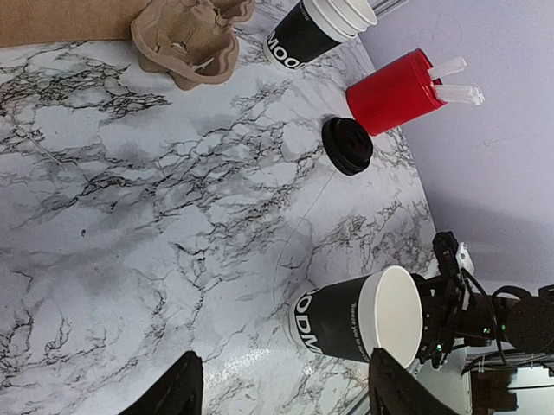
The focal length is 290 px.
- what's the real distance the point at (349,224) to the point at (143,369)
- 30.1 cm.
- what's the real distance the point at (504,44) to the point at (438,175)
- 37.5 cm.
- what's the real distance the point at (402,75) to the point at (77,118)
- 43.7 cm.
- Depth to the point at (504,44), please.
- 46.3 cm.
- Under 8.5 cm from the camera, the point at (77,118)? Reply YES or NO.
- NO.
